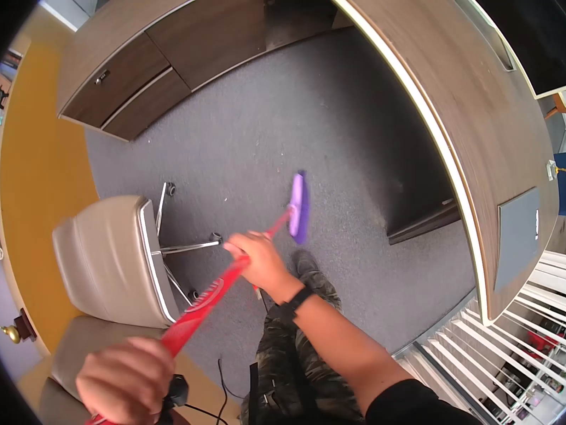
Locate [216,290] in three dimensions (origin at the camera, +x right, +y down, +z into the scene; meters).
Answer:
(-0.082, 0.096, 0.248)

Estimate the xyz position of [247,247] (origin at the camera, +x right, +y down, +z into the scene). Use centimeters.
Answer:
(-6.1, 6.0, 37.0)

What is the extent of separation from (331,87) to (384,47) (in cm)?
78.9

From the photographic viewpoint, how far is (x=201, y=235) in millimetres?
1036

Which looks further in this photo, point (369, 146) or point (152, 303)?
point (369, 146)

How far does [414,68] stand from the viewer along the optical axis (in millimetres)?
307

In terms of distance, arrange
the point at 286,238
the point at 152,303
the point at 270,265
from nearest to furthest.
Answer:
the point at 270,265, the point at 152,303, the point at 286,238

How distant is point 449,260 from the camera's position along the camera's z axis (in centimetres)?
113.3

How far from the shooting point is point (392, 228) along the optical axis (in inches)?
42.86

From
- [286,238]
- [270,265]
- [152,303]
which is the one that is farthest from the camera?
[286,238]

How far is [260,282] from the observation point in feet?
1.184

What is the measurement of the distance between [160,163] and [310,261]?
3.068ft

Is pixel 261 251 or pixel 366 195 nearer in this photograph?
pixel 261 251

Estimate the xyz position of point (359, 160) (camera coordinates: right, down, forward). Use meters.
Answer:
(0.401, -0.277, 1.082)

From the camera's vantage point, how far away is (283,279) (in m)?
0.357

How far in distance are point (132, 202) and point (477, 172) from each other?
0.883 meters

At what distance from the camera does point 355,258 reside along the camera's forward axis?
1086 millimetres

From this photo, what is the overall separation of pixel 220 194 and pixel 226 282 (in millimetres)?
800

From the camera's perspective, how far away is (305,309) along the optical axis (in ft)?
1.087

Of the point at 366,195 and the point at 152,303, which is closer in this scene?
the point at 152,303

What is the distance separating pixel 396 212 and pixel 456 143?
81.4 centimetres

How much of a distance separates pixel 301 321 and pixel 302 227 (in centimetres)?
74.3

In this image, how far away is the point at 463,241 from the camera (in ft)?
3.770
